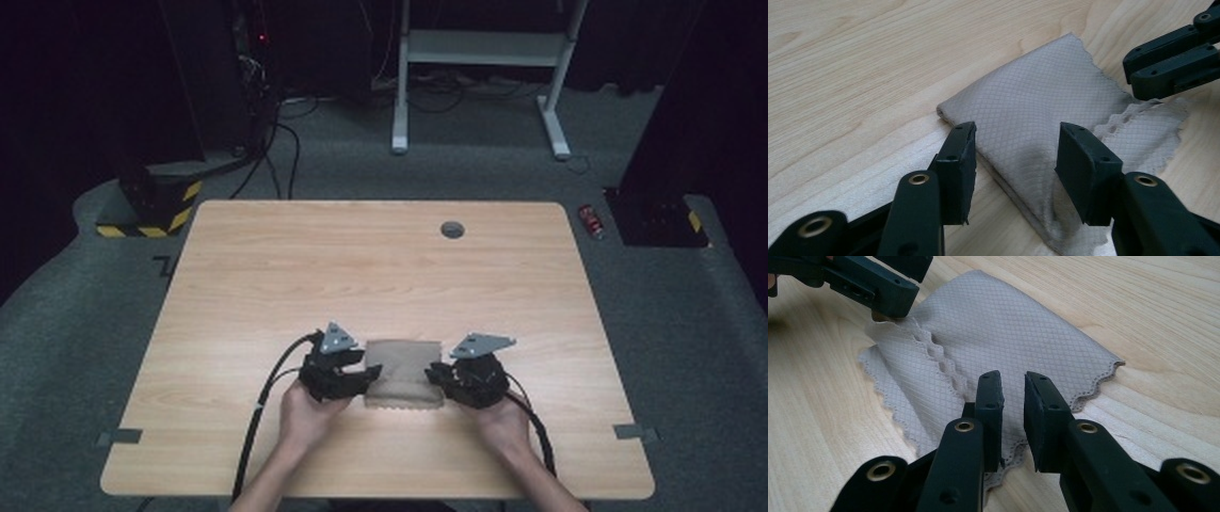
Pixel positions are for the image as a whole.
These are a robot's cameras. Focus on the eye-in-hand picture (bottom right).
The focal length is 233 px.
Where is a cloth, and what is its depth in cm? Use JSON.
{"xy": [998, 324], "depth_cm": 15.7}
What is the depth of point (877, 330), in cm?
14.6
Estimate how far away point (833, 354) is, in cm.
16.8
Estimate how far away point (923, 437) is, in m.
0.126
